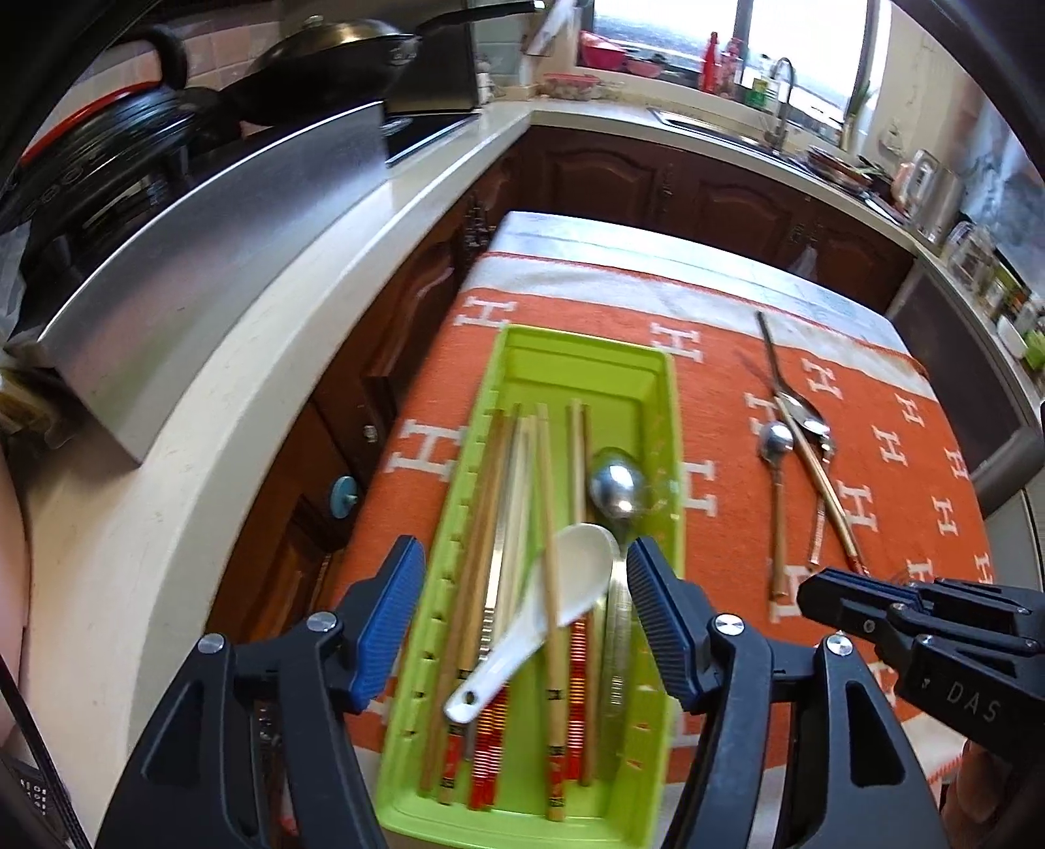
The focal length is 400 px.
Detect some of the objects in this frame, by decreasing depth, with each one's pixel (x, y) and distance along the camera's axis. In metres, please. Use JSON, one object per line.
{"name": "metal sink", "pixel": [693, 126], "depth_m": 0.807}
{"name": "orange tablecloth", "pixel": [636, 283], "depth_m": 0.388}
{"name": "green plastic tray", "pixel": [629, 392], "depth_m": 0.285}
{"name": "metal spoon", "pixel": [776, 440], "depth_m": 0.264}
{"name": "wooden chopstick", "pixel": [835, 509], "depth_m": 0.235}
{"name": "metal spoon", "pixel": [618, 490], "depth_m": 0.233}
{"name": "white spoon", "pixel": [587, 552], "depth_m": 0.203}
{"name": "wooden chopstick", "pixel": [594, 619], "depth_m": 0.197}
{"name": "wooden chopstick", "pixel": [578, 633], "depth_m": 0.192}
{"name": "wooden chopstick", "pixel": [557, 684], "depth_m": 0.172}

